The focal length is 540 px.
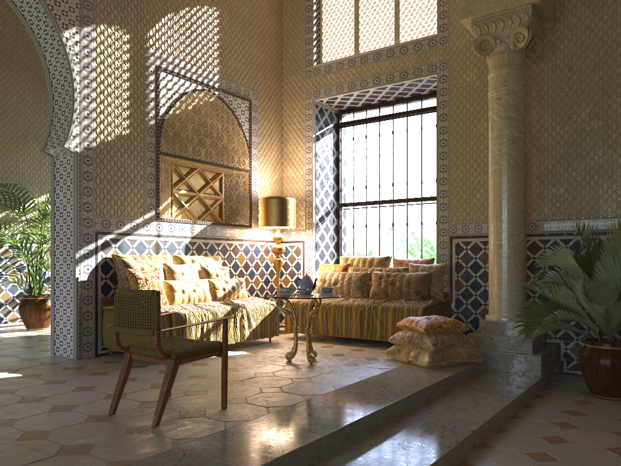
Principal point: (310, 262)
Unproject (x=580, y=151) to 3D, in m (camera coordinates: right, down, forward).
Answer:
(4.34, -1.78, 8.63)

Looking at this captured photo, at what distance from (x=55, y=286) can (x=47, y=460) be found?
4.97 meters

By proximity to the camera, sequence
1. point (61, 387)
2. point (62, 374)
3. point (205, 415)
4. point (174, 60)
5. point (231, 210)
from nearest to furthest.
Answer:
point (205, 415)
point (61, 387)
point (62, 374)
point (174, 60)
point (231, 210)

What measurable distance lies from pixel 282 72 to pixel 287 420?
9.21m

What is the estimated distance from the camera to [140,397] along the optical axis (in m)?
5.81

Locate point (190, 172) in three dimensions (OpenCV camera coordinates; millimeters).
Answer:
(-2287, -1737, 10253)

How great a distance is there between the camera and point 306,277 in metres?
7.81

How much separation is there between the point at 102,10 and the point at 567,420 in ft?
28.8

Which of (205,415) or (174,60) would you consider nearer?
(205,415)

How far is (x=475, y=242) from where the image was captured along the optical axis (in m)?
9.61

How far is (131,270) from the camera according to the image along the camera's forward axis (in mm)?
8099

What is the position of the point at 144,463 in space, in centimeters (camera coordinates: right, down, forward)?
(-120, 145, 389)

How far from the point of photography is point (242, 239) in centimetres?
1105

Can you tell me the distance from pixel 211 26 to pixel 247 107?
5.48ft

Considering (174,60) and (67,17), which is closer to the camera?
(67,17)

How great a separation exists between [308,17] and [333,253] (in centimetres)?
520

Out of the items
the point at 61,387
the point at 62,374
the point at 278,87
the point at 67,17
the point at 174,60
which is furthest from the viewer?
the point at 278,87

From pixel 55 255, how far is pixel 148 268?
1416 mm

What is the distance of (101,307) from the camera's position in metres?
8.31

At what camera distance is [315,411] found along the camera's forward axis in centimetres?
528

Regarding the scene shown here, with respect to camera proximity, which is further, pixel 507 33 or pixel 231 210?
pixel 231 210

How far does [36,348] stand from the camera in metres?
9.12

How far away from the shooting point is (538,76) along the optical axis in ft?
29.5
